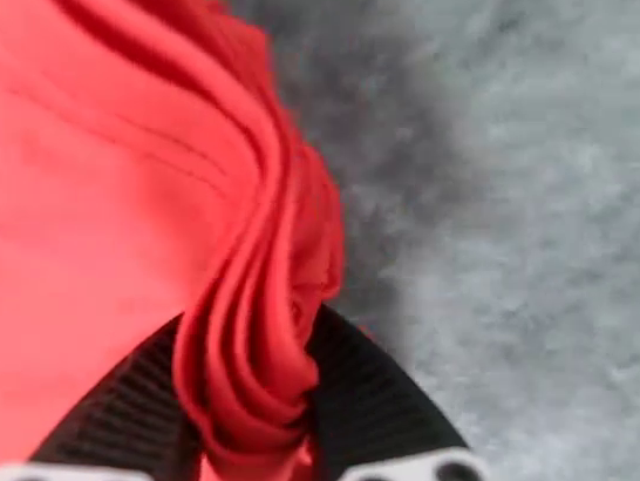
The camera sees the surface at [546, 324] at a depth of 12 cm.
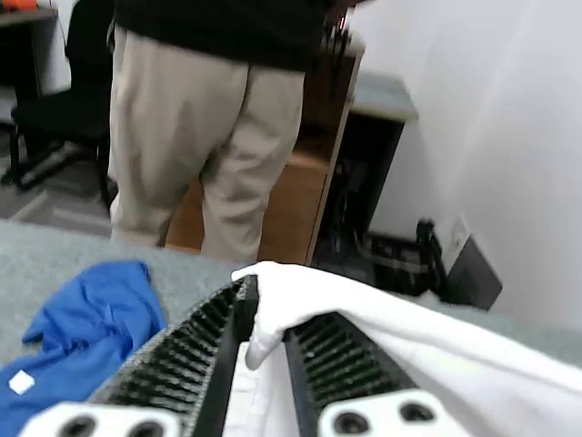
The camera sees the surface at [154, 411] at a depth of 7 cm.
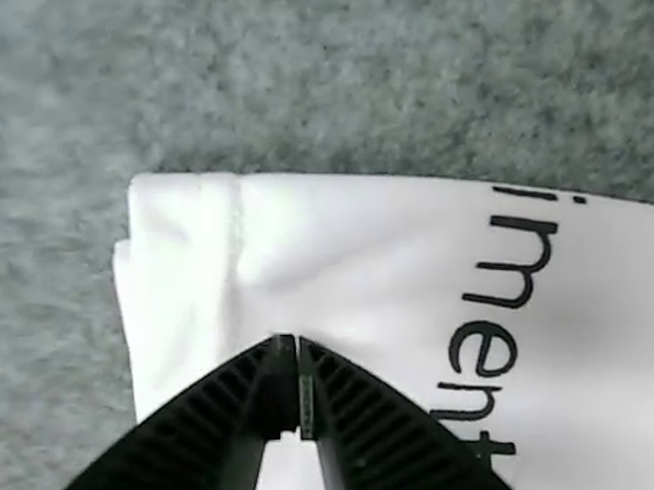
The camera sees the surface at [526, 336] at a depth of 14 cm.
